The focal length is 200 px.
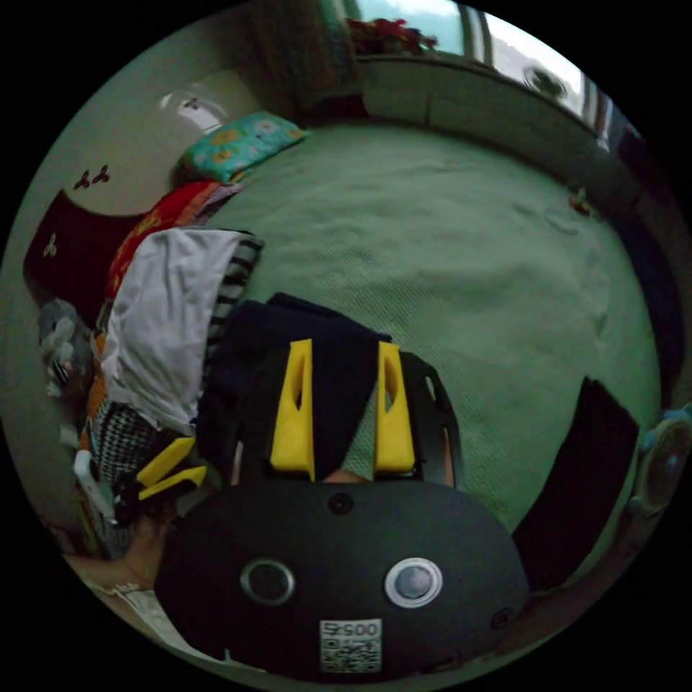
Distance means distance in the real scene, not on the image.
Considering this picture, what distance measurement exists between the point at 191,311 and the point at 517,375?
537mm

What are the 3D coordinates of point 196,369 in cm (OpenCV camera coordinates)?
(-25.9, 3.1, 28.4)

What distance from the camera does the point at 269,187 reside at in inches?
20.79

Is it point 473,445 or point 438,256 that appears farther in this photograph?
point 438,256

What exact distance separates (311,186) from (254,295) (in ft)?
1.300

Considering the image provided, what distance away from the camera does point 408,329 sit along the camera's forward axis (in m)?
0.305

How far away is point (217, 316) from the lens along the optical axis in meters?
0.306

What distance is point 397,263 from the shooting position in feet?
1.108

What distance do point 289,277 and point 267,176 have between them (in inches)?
24.01

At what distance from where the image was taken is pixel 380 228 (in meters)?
0.371

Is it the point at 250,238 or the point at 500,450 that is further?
the point at 250,238

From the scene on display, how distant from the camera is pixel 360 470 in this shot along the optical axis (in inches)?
9.92

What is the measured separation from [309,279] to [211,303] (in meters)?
0.180

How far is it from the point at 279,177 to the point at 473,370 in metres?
0.831

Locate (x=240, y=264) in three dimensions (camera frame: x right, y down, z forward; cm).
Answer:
(-19.7, -15.5, 31.5)

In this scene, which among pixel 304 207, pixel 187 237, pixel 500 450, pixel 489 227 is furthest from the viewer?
pixel 304 207

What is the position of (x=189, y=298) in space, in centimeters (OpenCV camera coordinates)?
(-27.1, -8.8, 27.2)

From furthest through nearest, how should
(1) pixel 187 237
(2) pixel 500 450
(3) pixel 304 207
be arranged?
1. (3) pixel 304 207
2. (1) pixel 187 237
3. (2) pixel 500 450

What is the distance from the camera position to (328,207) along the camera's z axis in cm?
41.8

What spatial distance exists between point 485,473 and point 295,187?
818 millimetres

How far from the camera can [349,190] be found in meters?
0.435

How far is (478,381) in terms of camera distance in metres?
0.261
